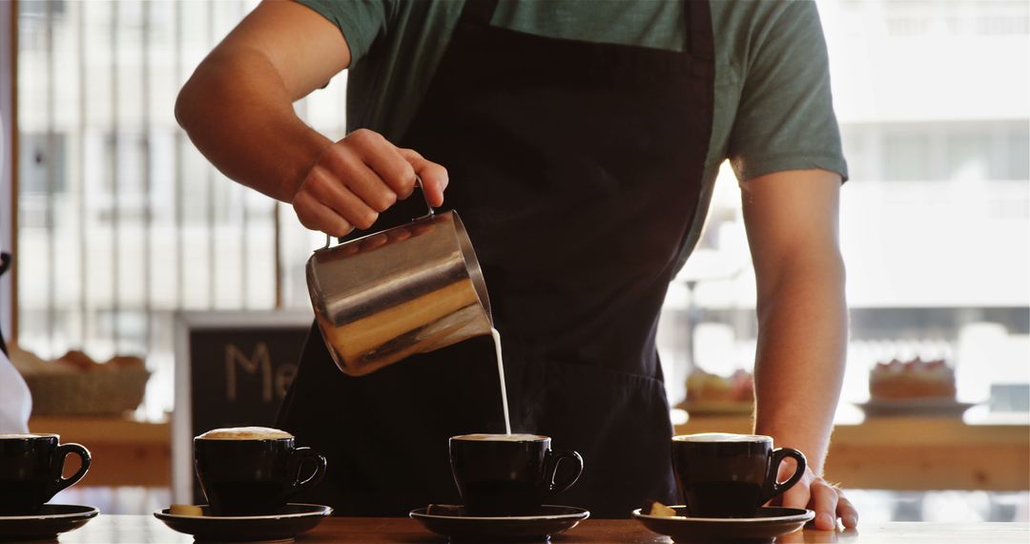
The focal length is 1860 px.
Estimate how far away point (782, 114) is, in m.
1.999
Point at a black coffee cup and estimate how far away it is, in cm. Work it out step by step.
Location: (509, 471)
Edges: (451, 471), (581, 471)
Size in pixels = 581 - 451 = 130 px
Actual size ≈ 10.3 cm
Distance from the camera = focal length * actual size / size in pixels = 1860 * 10.3 / 130 = 147.4 cm
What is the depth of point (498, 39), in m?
1.971
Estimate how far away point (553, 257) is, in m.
1.933
